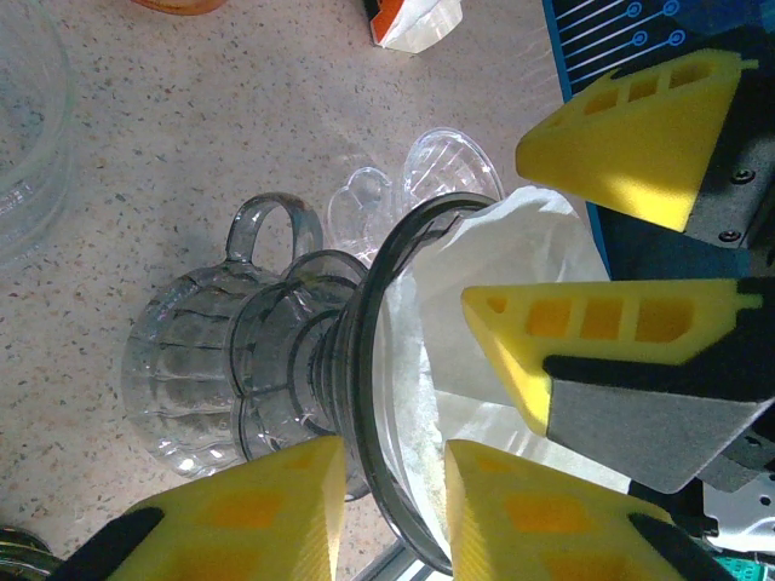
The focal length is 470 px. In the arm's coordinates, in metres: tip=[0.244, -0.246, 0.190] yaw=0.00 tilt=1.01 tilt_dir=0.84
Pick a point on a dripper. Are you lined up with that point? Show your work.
Dripper: pixel (360, 363)
Spot straight below the gripper: (393, 462)
Offset right in the picture ≈ -0.005 m
Offset up in the picture ≈ 0.019 m
Picture right, in the arm's axes = (cos(yaw), sin(yaw)) = (cos(0.00), sin(0.00)) = (1.000, 0.000)
Picture up, in the arm's axes = (-sin(yaw), cos(yaw)) = (0.000, 1.000)
Move = offset right × picture right + offset up × picture up = -0.005 × (1.000, 0.000) + 0.019 × (0.000, 1.000) = (-0.005, 0.019) m
Goal = tip + move = (0.244, -0.246) + (-0.005, 0.019) = (0.239, -0.227) m
Length of the move = √((-0.005)² + 0.019²) = 0.01965 m
Lined up (within 0.02 m)? 0.01965 < 0.02, so yes
